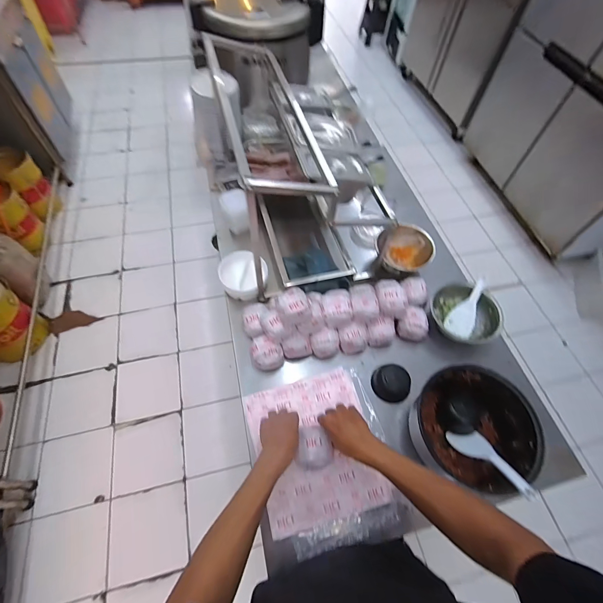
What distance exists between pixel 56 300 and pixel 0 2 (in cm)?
165.4

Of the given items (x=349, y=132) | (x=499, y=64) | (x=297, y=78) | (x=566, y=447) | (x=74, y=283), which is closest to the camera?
(x=349, y=132)

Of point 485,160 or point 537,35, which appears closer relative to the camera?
point 537,35

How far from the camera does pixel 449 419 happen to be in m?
0.713

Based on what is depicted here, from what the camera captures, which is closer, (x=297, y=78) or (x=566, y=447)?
(x=297, y=78)

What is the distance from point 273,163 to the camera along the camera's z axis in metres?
1.015

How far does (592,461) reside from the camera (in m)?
1.424

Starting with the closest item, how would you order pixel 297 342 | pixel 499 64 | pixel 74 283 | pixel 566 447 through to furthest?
pixel 297 342 < pixel 566 447 < pixel 74 283 < pixel 499 64

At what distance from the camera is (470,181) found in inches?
92.96

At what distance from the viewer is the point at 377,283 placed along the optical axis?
874 millimetres

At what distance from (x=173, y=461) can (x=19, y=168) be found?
183.5cm

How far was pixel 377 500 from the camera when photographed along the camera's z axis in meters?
0.636

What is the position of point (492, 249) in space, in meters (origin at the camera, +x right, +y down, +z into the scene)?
(1.282, -0.351, 2.159)

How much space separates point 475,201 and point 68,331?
8.695 ft

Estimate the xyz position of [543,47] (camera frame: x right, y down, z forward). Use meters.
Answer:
(1.346, -1.417, 1.793)

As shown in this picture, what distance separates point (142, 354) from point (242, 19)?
57.68 inches

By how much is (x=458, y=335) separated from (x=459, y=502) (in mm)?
456

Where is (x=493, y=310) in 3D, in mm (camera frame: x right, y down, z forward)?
(500, 23, 837)

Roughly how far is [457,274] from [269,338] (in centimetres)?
58.7

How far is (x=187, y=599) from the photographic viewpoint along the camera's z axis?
0.380 meters

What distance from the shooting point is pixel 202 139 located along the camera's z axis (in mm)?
1062

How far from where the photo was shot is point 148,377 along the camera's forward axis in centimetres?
157.8

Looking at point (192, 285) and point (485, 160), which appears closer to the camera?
point (192, 285)
